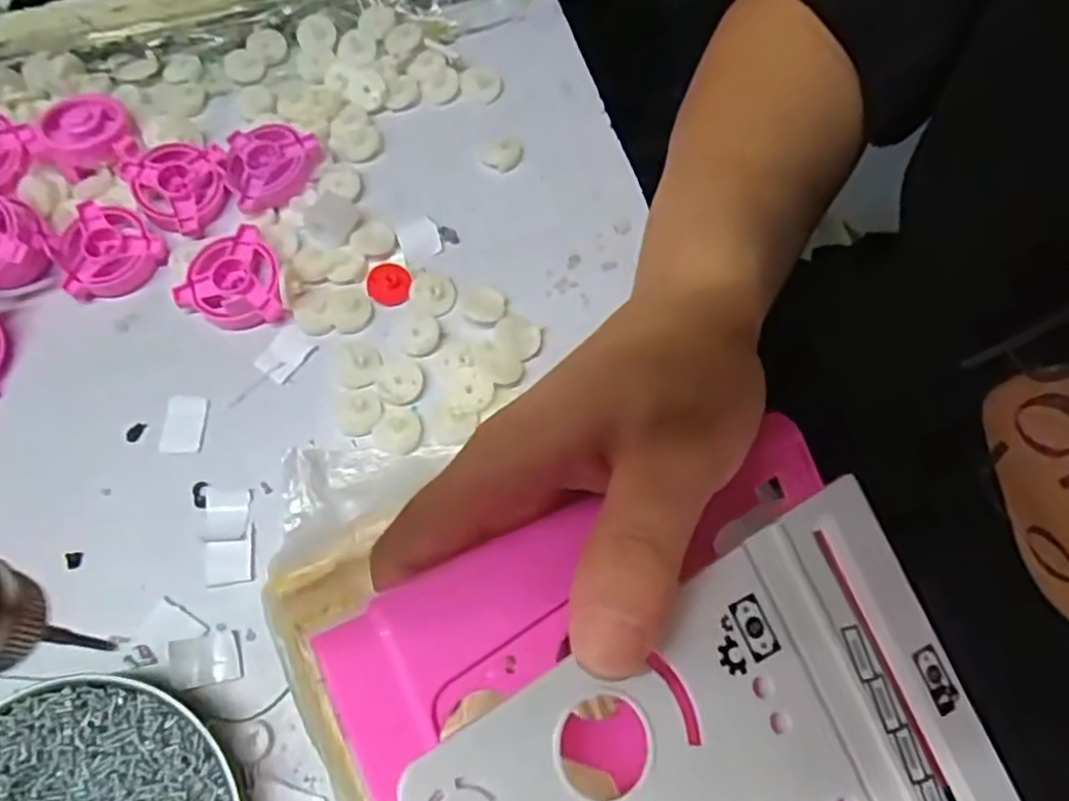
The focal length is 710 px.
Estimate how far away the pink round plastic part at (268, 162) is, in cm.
38.9
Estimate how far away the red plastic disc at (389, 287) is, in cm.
36.9
